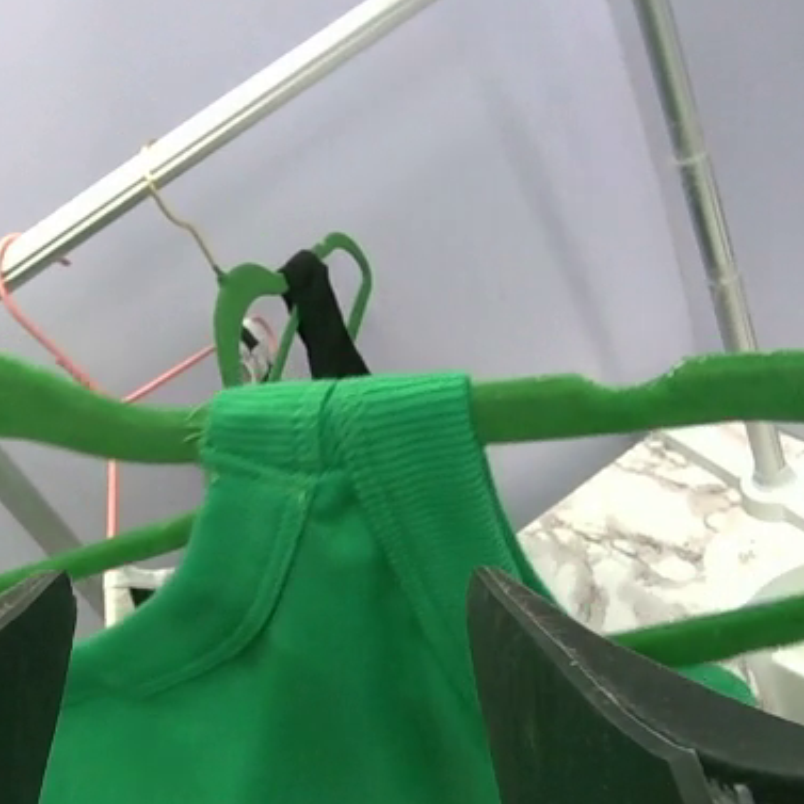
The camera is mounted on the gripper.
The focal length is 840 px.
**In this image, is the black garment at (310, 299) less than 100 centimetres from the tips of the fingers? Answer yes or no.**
Yes

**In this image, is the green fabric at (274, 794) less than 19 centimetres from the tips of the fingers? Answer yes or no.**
Yes

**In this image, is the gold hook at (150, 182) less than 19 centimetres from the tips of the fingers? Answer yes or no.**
No

